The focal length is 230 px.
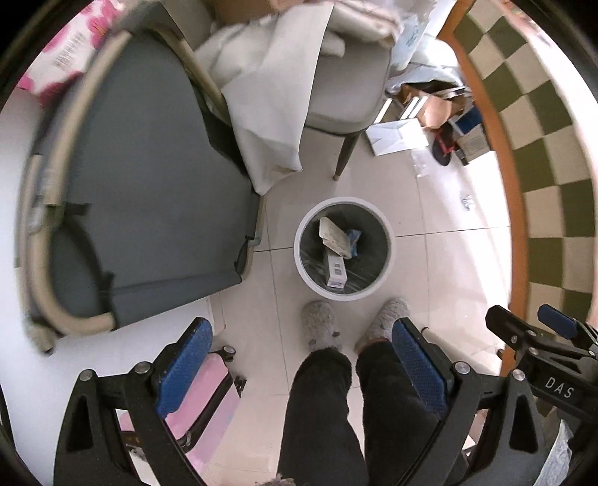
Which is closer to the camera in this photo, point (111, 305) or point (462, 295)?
point (111, 305)

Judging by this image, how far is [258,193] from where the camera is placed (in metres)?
0.743

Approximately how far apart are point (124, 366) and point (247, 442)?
2.890 ft

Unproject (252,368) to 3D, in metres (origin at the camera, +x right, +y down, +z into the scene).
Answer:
(-0.188, 0.447, 0.801)

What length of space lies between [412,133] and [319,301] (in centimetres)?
75.8

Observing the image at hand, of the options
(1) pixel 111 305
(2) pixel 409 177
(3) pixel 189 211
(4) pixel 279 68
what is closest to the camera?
(1) pixel 111 305

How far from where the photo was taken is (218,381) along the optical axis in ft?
2.060

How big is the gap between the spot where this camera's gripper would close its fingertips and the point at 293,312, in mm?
689

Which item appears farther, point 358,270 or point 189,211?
point 358,270

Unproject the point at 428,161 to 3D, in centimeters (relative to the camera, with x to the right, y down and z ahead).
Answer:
(51.5, -37.0, 77.8)

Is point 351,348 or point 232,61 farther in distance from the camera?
point 351,348

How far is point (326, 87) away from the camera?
0.361m

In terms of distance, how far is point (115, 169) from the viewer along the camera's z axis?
0.181m

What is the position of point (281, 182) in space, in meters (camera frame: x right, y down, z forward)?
(-0.068, -0.249, 0.792)

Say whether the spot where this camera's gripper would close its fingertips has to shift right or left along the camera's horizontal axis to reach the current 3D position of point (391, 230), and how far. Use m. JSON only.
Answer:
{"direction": "right", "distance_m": 0.218}

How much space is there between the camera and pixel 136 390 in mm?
50

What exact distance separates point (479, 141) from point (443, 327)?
0.796 meters

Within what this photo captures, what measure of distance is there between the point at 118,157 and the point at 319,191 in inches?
26.63

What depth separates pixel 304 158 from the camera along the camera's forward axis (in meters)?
0.789

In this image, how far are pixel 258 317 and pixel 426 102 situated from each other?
105.0 cm

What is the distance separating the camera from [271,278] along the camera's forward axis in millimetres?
795

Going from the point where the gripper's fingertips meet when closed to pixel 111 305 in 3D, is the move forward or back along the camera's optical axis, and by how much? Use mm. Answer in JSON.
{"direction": "forward", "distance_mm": 73}

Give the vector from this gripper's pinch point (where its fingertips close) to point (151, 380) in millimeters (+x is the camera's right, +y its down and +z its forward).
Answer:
(-52, 10, -72)

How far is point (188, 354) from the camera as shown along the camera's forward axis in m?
0.081

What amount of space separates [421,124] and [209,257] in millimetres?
935

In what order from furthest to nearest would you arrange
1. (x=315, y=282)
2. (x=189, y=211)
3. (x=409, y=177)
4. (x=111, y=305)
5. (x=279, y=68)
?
(x=409, y=177)
(x=315, y=282)
(x=189, y=211)
(x=279, y=68)
(x=111, y=305)

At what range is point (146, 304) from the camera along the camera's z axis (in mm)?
272
